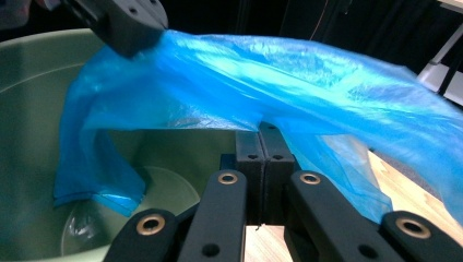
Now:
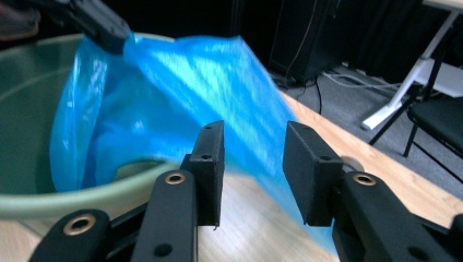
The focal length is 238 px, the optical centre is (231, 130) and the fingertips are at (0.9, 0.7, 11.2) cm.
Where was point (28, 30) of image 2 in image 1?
[14, 18]
